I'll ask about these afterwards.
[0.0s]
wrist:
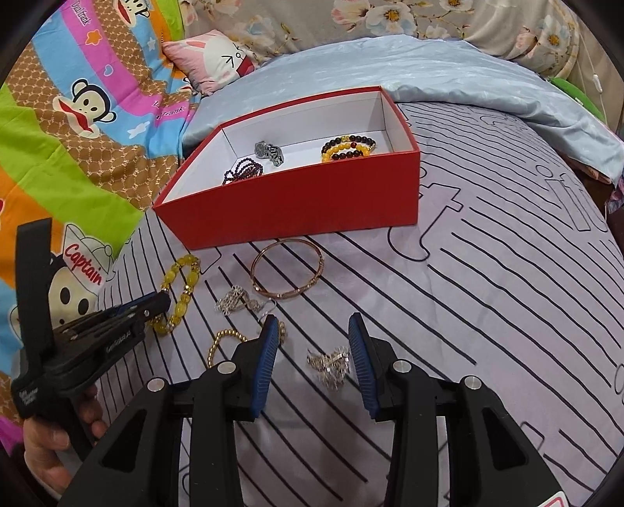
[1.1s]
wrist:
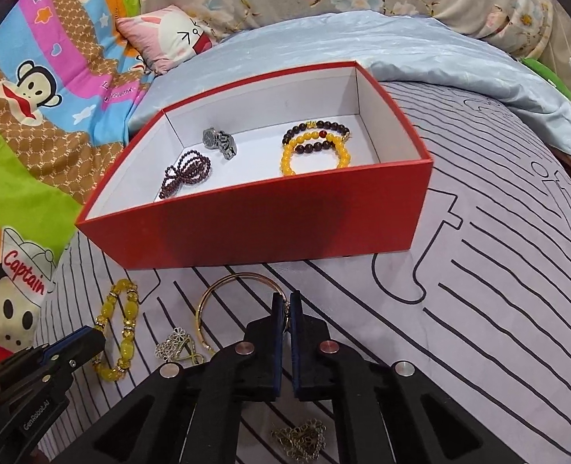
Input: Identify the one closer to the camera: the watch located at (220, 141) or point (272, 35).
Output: the watch located at (220, 141)
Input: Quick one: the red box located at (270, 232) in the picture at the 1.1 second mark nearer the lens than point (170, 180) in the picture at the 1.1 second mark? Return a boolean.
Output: true
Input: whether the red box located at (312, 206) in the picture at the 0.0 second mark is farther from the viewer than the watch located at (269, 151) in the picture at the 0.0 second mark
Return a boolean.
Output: false
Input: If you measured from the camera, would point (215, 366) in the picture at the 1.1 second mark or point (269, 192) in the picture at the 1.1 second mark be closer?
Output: point (215, 366) in the picture at the 1.1 second mark
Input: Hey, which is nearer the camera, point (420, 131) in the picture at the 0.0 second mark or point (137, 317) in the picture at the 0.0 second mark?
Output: point (137, 317) in the picture at the 0.0 second mark
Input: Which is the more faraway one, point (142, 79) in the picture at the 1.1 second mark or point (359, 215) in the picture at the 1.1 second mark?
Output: point (142, 79) in the picture at the 1.1 second mark
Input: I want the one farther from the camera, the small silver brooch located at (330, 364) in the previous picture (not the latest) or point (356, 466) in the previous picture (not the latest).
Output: the small silver brooch located at (330, 364) in the previous picture (not the latest)
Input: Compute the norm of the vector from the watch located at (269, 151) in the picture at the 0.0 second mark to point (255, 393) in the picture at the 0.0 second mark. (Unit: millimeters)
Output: 295 mm
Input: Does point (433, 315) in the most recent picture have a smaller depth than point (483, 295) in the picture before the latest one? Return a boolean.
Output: true
